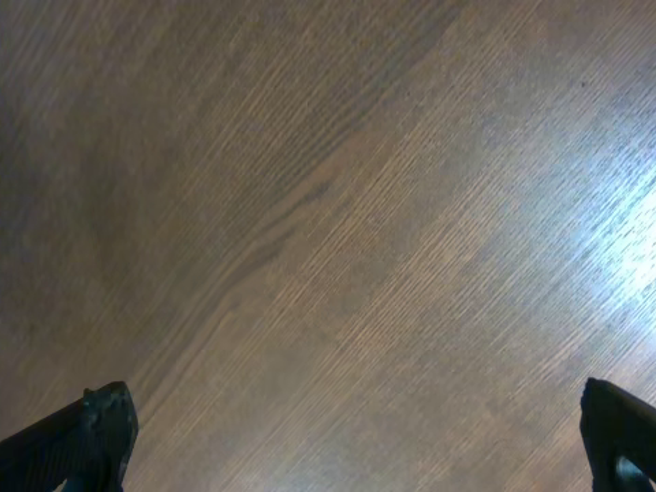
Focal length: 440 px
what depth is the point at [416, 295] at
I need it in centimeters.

28.0 cm

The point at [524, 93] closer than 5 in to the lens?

no

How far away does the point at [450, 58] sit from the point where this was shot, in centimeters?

25.4 cm

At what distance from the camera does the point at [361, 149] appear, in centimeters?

26.8 cm

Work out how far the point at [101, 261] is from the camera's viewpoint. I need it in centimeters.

29.8 cm

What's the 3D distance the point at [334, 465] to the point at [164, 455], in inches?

4.7 in

